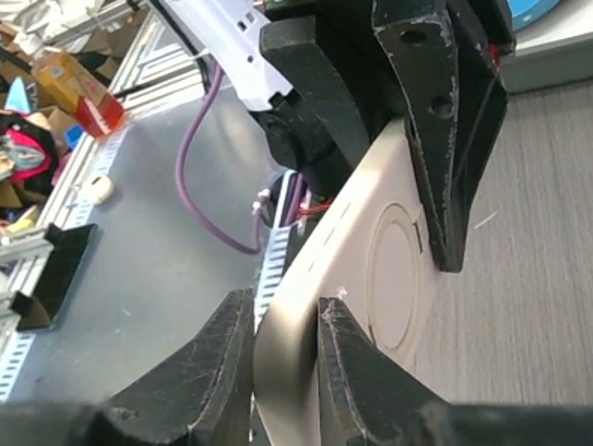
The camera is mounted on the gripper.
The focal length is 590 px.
Can you tell how far the point at 209,425 is from the camera? 2.6 inches.
Which one is more in the foreground, the point at 475,380 or the point at 527,198? The point at 475,380.
What's the range from the camera to the point at 75,277? 30.3 inches.
Can you tell me which is farther away, the point at 32,195 or the point at 346,398? The point at 32,195.
